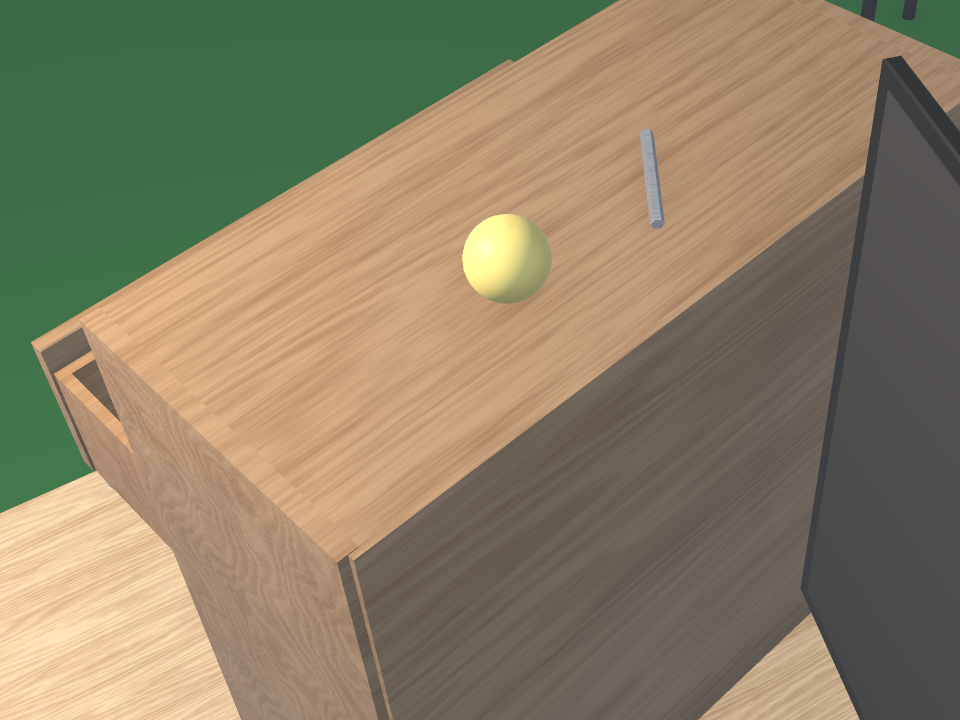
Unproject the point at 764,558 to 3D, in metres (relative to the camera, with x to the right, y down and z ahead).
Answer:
(0.174, 0.122, 0.839)

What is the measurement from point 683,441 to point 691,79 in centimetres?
19.7

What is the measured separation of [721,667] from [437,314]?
0.388 meters

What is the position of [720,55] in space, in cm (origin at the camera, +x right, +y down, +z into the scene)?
(13.0, -16.5, 74.3)

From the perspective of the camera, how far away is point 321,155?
2.867m

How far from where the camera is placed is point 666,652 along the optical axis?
807 millimetres

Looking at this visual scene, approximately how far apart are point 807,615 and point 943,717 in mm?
338

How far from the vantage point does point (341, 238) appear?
0.662 meters

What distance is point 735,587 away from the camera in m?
0.830

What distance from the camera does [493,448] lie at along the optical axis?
1.845 feet

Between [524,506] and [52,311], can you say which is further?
[52,311]

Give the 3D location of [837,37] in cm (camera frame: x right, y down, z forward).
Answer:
(19.4, -17.5, 74.6)

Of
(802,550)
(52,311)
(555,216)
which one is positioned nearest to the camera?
(555,216)

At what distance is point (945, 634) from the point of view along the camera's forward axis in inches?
23.48

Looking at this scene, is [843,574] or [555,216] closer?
[555,216]

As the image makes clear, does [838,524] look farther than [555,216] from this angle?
Yes

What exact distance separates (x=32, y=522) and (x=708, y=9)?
649 millimetres

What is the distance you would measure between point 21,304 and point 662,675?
81.45 inches

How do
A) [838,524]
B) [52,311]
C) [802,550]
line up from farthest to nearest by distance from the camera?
[52,311] > [802,550] > [838,524]

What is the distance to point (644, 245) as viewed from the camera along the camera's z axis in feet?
2.104

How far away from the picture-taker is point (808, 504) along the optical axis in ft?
2.770

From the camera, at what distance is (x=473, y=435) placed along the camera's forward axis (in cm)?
56.8

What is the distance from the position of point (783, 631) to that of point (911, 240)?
456 millimetres
